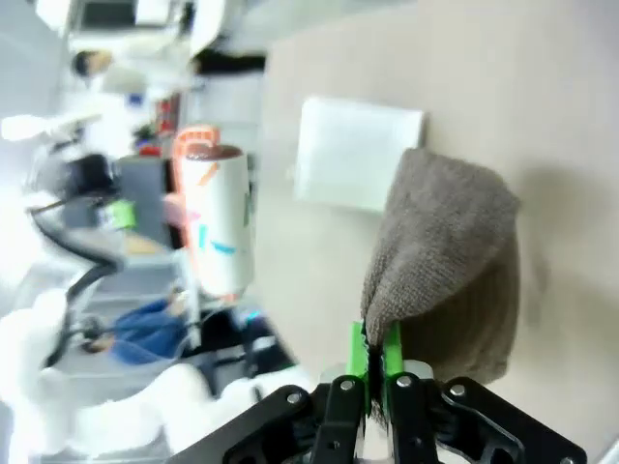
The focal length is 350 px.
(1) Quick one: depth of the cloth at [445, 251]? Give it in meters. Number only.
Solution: 0.118
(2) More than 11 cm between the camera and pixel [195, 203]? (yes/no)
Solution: yes
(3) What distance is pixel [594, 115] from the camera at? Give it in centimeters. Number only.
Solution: 16.9
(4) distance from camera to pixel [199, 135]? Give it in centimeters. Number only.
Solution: 22.5
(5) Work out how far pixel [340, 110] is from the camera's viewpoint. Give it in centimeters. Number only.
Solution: 33.0
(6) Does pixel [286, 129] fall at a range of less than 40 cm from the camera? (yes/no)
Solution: no
